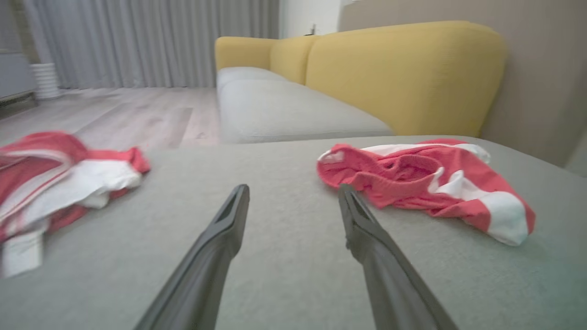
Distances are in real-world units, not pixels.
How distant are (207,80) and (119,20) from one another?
1.265 m

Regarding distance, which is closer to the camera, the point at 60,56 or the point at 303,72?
the point at 303,72

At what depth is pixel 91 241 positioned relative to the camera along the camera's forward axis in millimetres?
210

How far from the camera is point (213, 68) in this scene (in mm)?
3355

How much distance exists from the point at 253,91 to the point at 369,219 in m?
1.080

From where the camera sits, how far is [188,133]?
1589 mm

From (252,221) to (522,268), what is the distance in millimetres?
284

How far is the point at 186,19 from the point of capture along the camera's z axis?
298.3 centimetres

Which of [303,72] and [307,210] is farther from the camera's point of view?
[303,72]

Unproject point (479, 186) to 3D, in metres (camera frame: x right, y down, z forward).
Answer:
(0.233, 0.015, 0.275)

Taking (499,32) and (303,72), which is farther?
(303,72)

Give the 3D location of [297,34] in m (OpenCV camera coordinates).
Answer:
(0.046, -1.667, 2.611)

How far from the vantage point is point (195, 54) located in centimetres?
320.9

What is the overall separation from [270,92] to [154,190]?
2.920 feet

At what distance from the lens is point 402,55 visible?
77.8cm

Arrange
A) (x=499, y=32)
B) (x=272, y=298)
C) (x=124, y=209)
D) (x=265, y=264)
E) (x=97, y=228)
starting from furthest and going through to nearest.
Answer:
1. (x=499, y=32)
2. (x=124, y=209)
3. (x=97, y=228)
4. (x=265, y=264)
5. (x=272, y=298)

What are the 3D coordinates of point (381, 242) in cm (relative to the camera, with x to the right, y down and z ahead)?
(2.8, 2.1, 7.1)

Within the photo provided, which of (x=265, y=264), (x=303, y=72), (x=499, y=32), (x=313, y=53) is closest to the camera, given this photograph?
(x=265, y=264)

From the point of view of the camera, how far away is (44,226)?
20.6 centimetres

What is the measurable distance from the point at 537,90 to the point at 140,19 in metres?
3.961

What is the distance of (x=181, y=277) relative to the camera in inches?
2.46

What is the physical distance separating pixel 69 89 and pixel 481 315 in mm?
4293

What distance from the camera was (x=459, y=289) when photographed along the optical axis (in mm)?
195
